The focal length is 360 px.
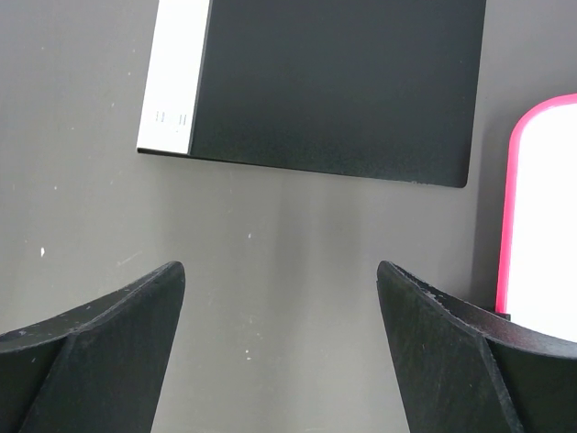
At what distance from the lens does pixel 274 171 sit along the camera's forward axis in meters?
0.264

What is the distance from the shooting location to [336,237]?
0.256 m

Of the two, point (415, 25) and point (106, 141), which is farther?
point (106, 141)

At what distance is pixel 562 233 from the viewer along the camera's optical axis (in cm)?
21.0

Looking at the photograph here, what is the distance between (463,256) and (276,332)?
0.141 metres

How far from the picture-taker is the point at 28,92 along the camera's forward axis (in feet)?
0.957

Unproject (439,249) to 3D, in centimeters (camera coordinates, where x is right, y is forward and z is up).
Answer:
(10.5, 24.7, -2.3)

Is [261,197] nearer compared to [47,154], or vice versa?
[261,197]

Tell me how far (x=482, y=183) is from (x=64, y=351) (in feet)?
0.842

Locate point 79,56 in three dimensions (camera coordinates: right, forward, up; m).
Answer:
(-0.169, 0.289, 0.129)

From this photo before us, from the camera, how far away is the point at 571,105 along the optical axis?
0.661 ft

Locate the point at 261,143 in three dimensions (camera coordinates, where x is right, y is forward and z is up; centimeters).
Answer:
(-1.9, 25.8, 5.2)

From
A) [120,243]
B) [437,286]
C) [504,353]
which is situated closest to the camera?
[504,353]

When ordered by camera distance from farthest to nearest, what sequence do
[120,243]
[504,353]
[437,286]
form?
[120,243], [437,286], [504,353]

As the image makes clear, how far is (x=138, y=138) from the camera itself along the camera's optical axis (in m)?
0.257

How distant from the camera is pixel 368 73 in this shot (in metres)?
0.256

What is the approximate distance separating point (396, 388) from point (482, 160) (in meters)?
0.168

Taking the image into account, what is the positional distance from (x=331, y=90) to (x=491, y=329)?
21.2 cm

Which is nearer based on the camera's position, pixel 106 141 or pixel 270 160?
pixel 270 160

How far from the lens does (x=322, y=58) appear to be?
25.9 cm

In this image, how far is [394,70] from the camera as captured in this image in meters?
0.255

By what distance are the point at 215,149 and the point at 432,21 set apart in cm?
18.1

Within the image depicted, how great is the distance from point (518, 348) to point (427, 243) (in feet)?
0.627
